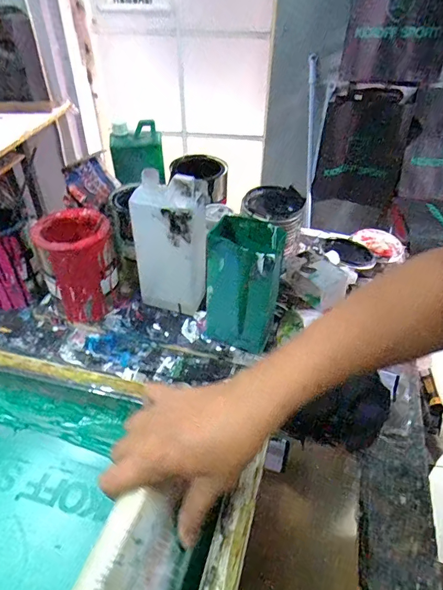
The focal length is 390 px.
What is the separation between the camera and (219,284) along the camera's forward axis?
533 millimetres

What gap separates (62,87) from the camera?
1846 millimetres

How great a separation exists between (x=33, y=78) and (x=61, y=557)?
6.380 feet

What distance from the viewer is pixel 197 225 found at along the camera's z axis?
530mm

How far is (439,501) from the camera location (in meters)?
1.22

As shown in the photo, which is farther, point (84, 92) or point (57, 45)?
point (84, 92)

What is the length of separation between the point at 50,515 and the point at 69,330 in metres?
0.29

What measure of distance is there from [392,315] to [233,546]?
45.0 cm

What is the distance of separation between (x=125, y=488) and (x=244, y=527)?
13.1cm

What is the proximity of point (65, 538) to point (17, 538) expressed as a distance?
5.1 centimetres

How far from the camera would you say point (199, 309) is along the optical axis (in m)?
0.64

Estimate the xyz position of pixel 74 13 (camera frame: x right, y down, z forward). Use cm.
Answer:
(-66.3, -126.8, 176.4)

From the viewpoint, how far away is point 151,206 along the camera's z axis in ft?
1.74

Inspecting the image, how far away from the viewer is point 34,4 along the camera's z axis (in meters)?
1.63

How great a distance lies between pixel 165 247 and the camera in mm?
565

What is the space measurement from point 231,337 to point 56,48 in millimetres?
1834

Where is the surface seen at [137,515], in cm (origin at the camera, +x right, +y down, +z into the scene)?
(-6.3, 16.5, 29.2)

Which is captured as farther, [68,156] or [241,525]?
[68,156]

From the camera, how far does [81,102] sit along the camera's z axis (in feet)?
6.44

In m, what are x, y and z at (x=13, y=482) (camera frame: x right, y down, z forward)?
(-0.230, 0.208, 0.435)

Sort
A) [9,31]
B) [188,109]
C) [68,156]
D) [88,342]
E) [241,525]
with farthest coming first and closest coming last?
[188,109]
[68,156]
[9,31]
[88,342]
[241,525]

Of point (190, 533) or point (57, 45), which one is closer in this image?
point (190, 533)

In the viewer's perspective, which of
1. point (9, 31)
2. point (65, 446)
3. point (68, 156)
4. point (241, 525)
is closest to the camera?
point (241, 525)
